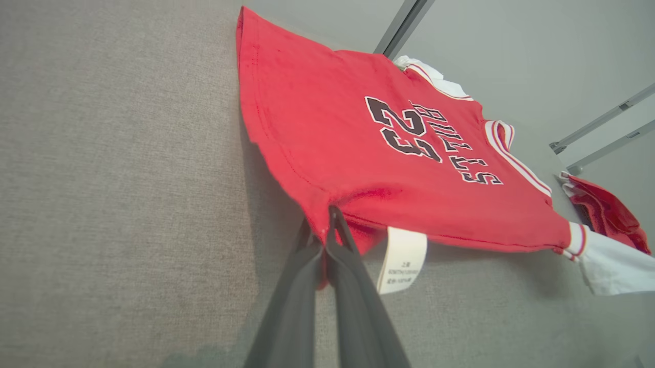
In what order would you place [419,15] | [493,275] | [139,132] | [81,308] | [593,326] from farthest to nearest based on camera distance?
[419,15], [593,326], [493,275], [139,132], [81,308]

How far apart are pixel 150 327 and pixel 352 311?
12.4cm

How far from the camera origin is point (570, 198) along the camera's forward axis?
1.432 ft

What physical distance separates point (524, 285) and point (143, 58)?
0.440 metres

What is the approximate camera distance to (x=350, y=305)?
64mm

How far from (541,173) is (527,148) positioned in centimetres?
7.7

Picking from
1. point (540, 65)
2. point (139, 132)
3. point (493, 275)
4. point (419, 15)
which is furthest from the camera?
point (540, 65)

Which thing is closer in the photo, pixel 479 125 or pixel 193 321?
pixel 193 321

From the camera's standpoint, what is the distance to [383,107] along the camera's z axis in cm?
30.3

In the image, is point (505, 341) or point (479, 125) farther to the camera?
point (479, 125)

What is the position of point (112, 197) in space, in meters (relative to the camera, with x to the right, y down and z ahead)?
(-0.128, 0.002, 0.143)

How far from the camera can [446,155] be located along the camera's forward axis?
29.7 cm

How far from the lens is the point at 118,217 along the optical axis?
140mm

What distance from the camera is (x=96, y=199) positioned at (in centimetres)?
13.9

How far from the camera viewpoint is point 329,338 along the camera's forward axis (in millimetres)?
158

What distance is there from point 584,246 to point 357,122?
25.5 cm

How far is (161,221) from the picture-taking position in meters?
0.149

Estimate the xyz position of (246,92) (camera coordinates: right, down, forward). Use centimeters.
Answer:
(-7.0, -8.9, 21.4)

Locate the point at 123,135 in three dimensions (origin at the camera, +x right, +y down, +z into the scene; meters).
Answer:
(-0.137, -0.040, 0.162)

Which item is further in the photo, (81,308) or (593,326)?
(593,326)

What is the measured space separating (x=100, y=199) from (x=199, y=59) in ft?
0.506

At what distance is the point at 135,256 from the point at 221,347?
7.0 centimetres

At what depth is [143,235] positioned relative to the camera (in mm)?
142
